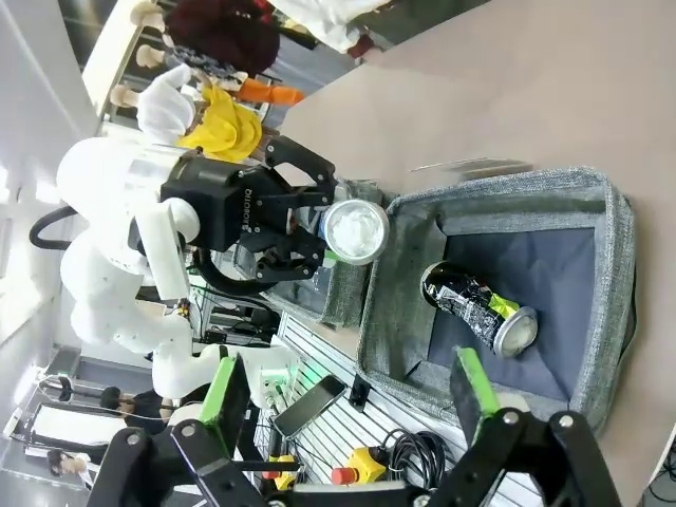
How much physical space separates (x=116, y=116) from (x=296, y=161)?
5.80m

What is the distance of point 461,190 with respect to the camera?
369mm

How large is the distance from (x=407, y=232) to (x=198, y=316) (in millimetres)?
2286

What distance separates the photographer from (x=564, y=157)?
34.9 centimetres

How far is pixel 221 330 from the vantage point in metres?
2.57

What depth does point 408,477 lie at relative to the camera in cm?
60.1

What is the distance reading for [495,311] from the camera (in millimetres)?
339

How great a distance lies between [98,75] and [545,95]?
18.044 feet

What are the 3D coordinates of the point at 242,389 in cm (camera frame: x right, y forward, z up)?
(-3.7, 13.7, -4.8)

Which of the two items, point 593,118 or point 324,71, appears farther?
point 324,71

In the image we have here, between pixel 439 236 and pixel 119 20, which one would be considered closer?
pixel 439 236

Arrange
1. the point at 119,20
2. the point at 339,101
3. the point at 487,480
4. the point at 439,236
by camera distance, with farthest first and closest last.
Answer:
1. the point at 119,20
2. the point at 339,101
3. the point at 439,236
4. the point at 487,480

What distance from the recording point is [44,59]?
2188 millimetres

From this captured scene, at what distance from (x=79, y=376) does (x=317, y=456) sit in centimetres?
528.6

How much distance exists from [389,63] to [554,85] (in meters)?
0.42

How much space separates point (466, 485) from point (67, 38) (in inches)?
158.72

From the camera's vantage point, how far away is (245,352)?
1085 mm

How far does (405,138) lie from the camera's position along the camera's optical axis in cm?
60.9

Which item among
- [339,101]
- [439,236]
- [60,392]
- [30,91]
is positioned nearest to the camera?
[439,236]

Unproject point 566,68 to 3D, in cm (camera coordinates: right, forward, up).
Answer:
(26.3, 35.1, 22.4)

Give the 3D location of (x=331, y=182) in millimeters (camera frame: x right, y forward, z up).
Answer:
(-7, 313, 66)

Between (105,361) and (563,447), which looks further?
(105,361)

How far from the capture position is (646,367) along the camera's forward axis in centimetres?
23.8
